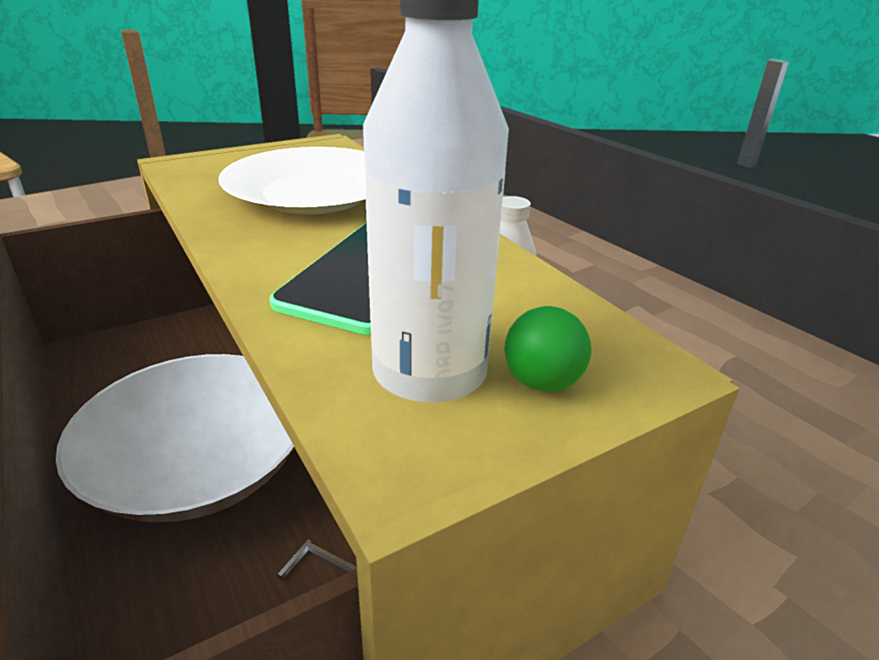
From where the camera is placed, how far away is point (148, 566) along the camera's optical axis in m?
0.400

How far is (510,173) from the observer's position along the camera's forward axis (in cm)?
100.5

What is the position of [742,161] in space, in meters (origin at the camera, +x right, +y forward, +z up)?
(1.643, 3.310, 0.913)

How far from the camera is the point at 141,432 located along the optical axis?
19.10 inches

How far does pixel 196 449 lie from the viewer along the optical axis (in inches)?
19.06

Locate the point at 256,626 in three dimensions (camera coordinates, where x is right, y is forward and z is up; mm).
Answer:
(-74, 248, -120)

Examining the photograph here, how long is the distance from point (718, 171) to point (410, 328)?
3.420 m

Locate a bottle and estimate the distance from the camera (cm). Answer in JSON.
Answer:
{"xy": [433, 206], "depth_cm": 24.6}

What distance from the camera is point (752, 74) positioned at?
12.276 feet

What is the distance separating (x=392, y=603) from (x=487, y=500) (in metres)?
0.056

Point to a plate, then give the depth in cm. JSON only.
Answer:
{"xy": [300, 180], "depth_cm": 55.0}

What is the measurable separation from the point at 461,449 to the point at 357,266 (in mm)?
172

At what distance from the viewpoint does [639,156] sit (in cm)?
79.8

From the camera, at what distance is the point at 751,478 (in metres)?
0.503

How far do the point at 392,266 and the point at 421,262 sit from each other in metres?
0.014

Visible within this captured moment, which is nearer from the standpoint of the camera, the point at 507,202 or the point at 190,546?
the point at 190,546

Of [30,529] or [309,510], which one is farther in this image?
[309,510]

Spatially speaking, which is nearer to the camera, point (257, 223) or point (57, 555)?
point (57, 555)

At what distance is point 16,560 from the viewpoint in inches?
11.33
